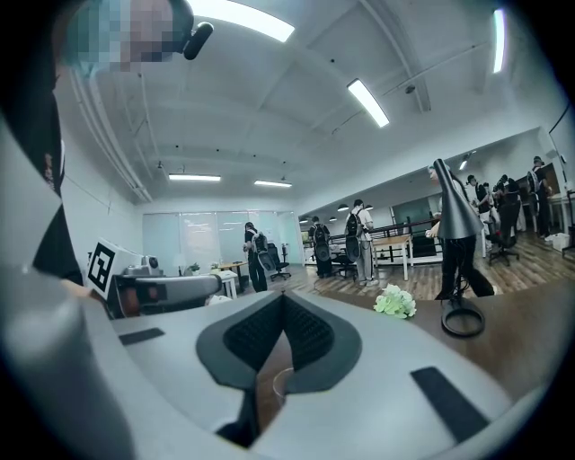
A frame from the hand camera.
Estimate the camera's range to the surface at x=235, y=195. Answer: About 14.9 feet.
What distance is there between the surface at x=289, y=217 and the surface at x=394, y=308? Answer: About 16.9 feet.
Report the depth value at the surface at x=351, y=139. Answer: About 10.8 feet.
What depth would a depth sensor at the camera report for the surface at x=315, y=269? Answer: About 14.0 feet.
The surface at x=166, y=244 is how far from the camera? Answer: About 10.5 feet.
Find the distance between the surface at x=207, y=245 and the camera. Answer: About 12.6 feet.
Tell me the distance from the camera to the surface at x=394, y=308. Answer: About 1.2 feet.
